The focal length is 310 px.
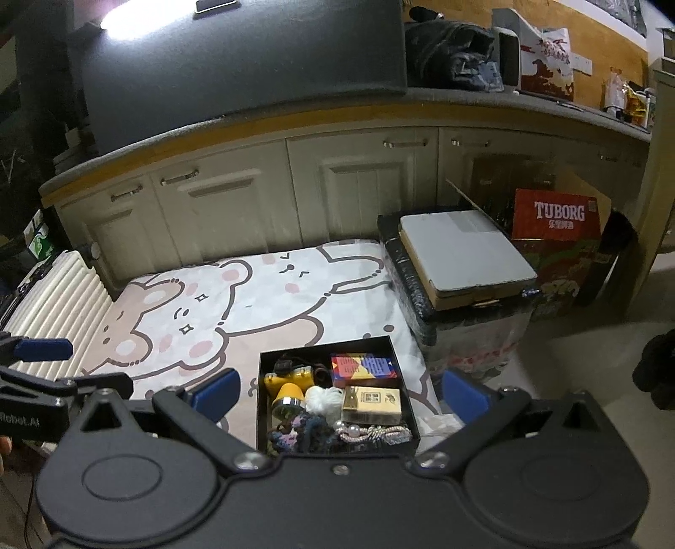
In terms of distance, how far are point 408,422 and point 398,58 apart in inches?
25.02

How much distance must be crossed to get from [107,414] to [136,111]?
71.0 cm

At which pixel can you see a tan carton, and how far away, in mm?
(372, 399), 390 mm

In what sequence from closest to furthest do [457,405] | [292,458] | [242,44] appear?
[292,458] < [457,405] < [242,44]

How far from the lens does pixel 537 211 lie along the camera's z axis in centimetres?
55.6

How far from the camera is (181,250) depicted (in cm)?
75.8

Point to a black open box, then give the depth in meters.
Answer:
[262,380], 0.428 meters

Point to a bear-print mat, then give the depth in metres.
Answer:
(236,304), 0.642 metres

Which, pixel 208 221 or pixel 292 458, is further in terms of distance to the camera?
pixel 208 221

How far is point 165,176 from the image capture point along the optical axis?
2.036 feet

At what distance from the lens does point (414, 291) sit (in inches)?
20.86

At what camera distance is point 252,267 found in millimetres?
734

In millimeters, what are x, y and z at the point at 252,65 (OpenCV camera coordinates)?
(-182, -447, 467)

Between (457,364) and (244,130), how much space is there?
0.64 meters

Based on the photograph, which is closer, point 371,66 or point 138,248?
point 371,66

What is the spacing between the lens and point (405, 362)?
0.51 meters

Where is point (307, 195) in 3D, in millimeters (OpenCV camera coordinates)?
(-90, -239, 708)

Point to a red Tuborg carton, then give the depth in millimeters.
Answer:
[556, 218], 556 millimeters

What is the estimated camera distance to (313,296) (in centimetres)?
64.3

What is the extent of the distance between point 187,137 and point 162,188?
0.16 meters

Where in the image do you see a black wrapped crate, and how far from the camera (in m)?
(422,297), 0.513 m

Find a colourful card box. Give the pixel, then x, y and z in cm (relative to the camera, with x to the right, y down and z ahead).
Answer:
(363, 366), at (2.5, 9.9, 44.6)

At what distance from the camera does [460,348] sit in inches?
20.97
